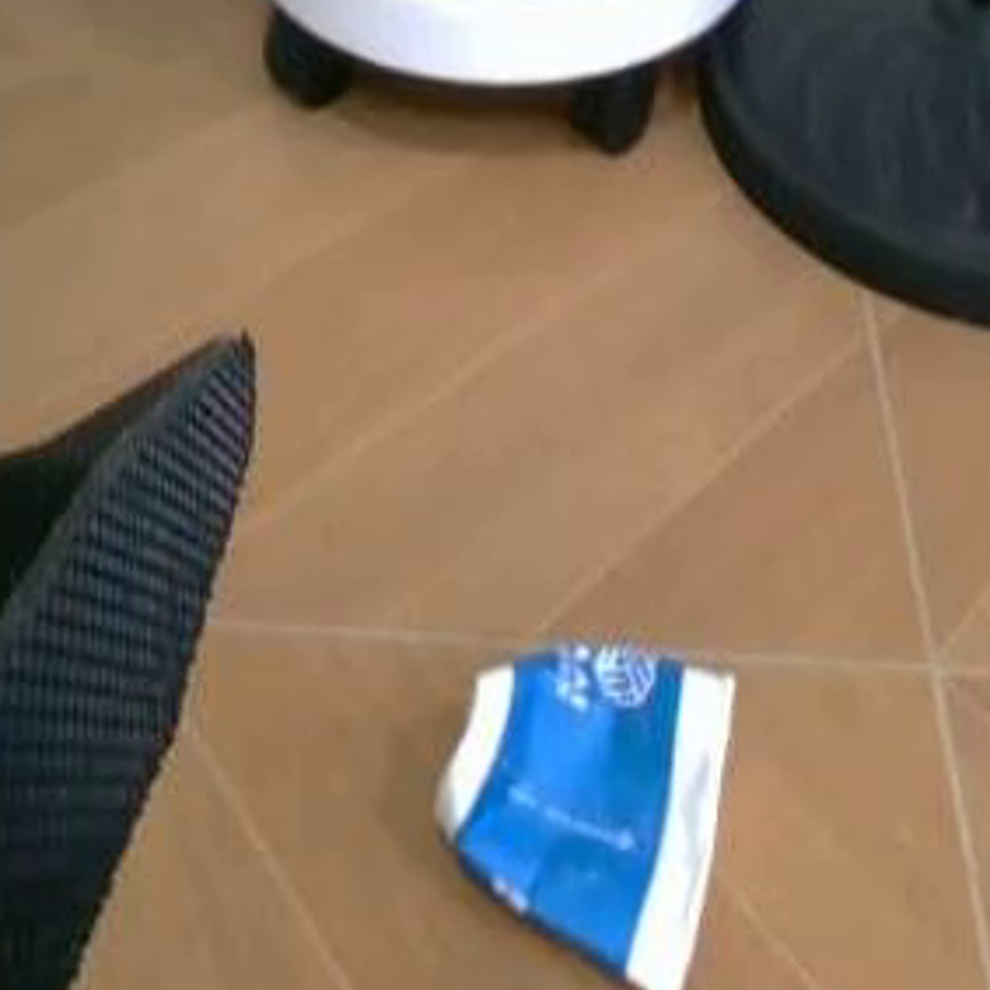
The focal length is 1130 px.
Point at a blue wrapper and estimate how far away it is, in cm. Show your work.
Location: (585, 813)
Opposite edges: (445, 776), (710, 842)
Size in pixels = √((710 - 445)² + (842 - 776)²) = 273 px
Actual size ≈ 11.1 cm
Distance = focal length · actual size / size in pixels = 1130 · 11.1 / 273 = 45.9 cm
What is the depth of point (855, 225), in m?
0.72
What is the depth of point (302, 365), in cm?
67.1
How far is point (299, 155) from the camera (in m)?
0.80
